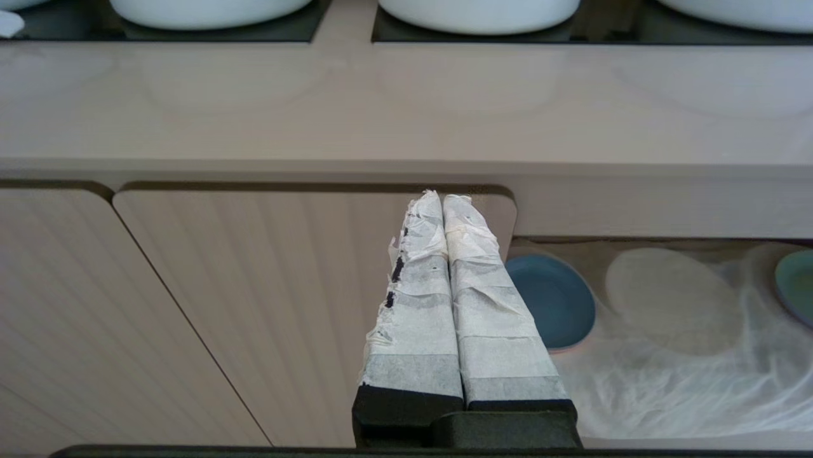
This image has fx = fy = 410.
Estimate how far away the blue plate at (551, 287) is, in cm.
74.1
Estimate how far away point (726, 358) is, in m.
0.700
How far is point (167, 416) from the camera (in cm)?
78.2
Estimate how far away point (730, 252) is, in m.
0.843
